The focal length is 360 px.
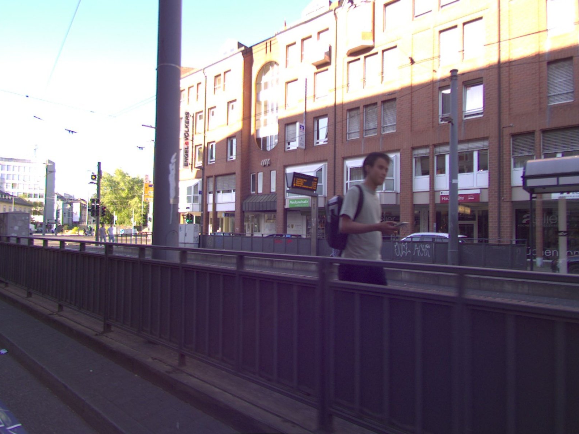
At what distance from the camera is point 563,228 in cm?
1021

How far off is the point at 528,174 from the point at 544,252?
32.9 ft

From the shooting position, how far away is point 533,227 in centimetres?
1043

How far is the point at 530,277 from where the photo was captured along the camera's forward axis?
9372 millimetres

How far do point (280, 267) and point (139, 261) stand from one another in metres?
6.92

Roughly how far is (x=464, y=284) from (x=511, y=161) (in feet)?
40.3

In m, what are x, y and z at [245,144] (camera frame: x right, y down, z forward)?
(-3.92, -6.25, 31.78)

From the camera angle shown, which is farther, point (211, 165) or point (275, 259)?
point (211, 165)

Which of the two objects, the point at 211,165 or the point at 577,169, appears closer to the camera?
the point at 577,169

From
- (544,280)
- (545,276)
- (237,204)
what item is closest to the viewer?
(544,280)

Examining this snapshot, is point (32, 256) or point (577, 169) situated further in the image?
point (577, 169)

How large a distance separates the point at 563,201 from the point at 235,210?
81.4 ft

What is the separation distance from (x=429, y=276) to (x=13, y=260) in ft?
31.5

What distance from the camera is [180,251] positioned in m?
18.5

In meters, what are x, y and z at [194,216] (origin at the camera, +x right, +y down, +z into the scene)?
(-11.40, -0.13, 42.53)

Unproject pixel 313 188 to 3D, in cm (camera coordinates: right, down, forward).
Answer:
(96, -110, 1475)

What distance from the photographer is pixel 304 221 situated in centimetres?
3079

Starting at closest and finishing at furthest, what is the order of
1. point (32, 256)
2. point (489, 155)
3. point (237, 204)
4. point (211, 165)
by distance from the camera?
point (32, 256) < point (489, 155) < point (237, 204) < point (211, 165)

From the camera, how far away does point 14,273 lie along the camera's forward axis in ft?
19.7

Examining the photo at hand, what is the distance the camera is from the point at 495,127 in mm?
19374

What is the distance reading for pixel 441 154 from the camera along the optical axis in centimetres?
2113

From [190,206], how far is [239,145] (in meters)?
8.12

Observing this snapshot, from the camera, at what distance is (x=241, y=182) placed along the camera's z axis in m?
31.3
